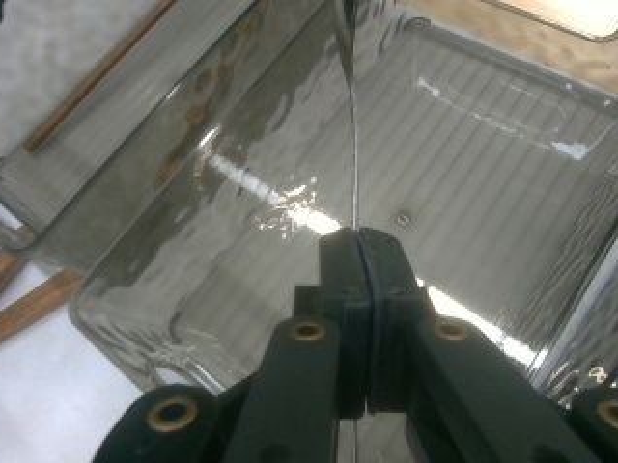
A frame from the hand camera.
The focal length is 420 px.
Distance of point (321, 141) from camera < 400 mm?
yes
What distance separates point (470, 209) from the camera?
I'd estimate 229 mm.
what is distance of the thin metal utensil at (354, 145) to the camera
The depth is 252 mm.
Say the depth of point (429, 350).
It's roughly 67 mm from the lens.
Can you tell me whether point (383, 43) or point (56, 438) is closer to the camera?
That's point (56, 438).
How far off is point (385, 209) from whoever took this picture?
Somewhere near 237 mm.
Camera distance of point (458, 72)?
Estimated at 260 mm.
